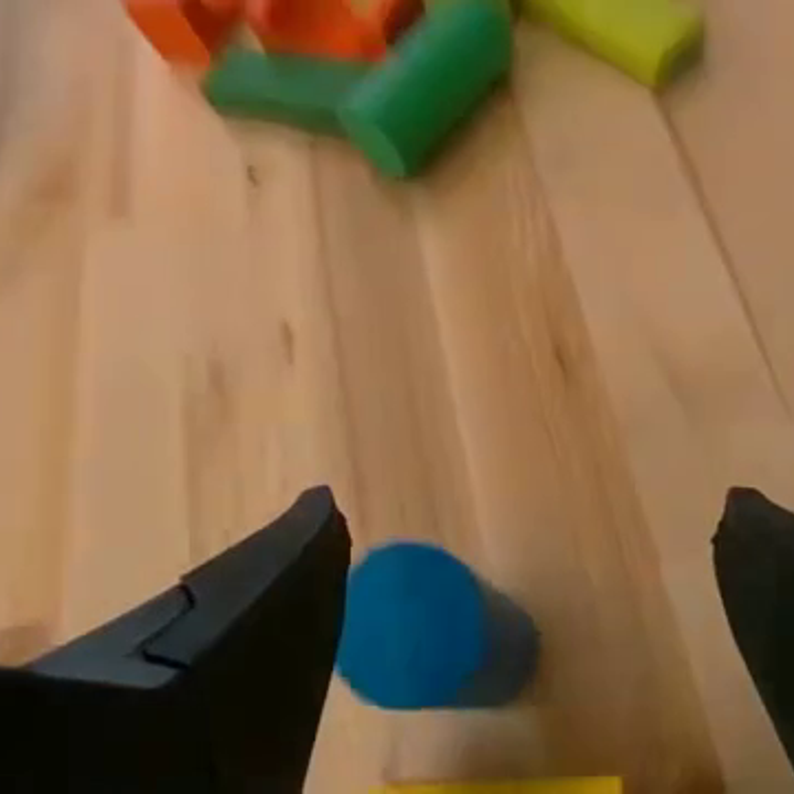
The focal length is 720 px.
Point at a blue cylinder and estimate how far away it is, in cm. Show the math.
Pixel: (440, 642)
Edges: (437, 548), (437, 706)
Apparent span = 706 - 548 = 158 px
Actual span ≈ 2.9 cm
Distance from the camera = focal length · actual span / apparent span = 720 · 2.9 / 158 = 13.2 cm
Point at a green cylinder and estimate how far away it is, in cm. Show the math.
Pixel: (409, 102)
Edges: (398, 48), (467, 113)
Apparent span = √((467 - 398)² + (113 - 48)²) = 95 px
Actual span ≈ 3.1 cm
Distance from the camera = focal length · actual span / apparent span = 720 · 3.1 / 95 = 23.5 cm
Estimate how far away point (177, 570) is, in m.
0.213
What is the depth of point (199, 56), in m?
0.299
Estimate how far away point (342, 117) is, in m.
0.239
